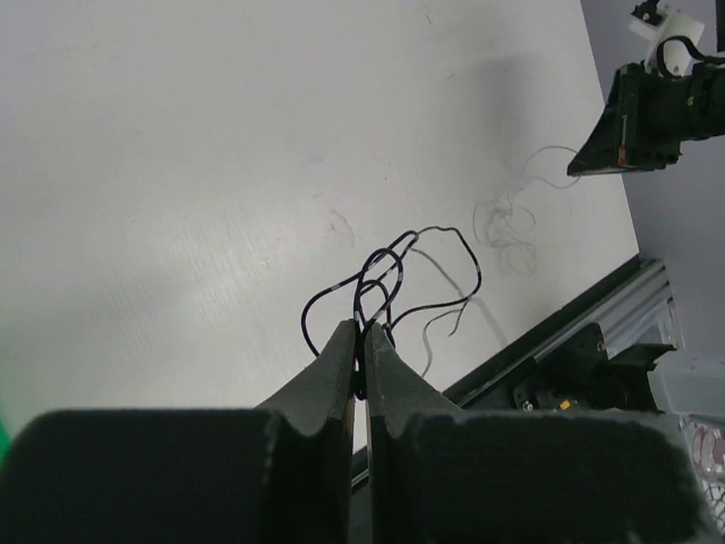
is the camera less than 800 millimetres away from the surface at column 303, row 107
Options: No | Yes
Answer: Yes
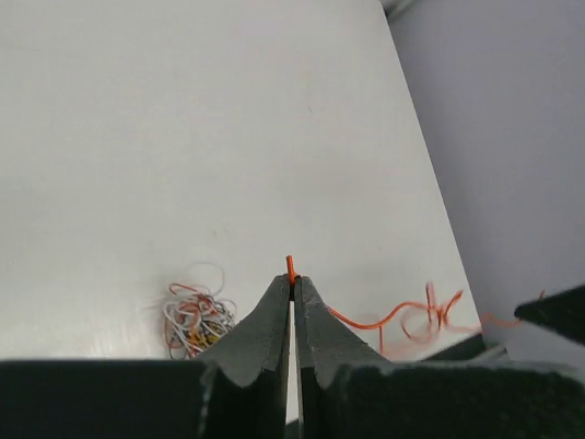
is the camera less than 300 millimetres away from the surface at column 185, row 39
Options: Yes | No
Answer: No
